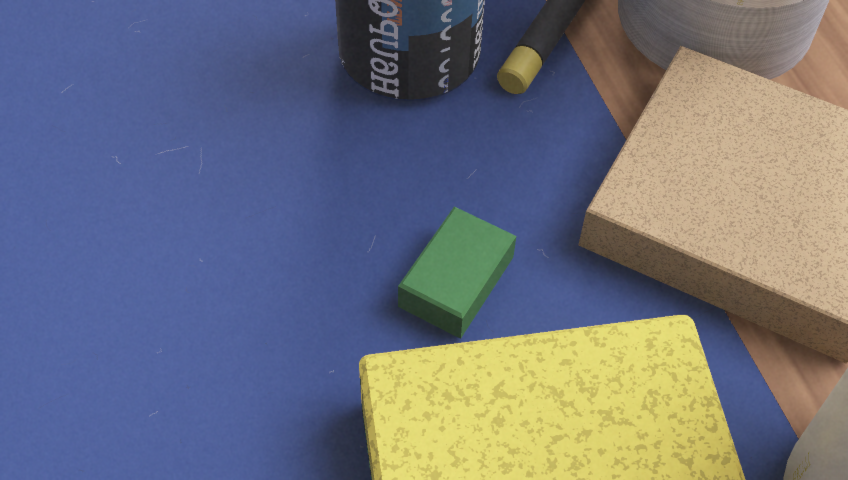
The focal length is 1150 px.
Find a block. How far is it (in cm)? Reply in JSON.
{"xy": [456, 272], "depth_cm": 36.2}
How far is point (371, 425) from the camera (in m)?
0.315
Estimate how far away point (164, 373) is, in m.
0.357
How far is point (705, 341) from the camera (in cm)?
36.6
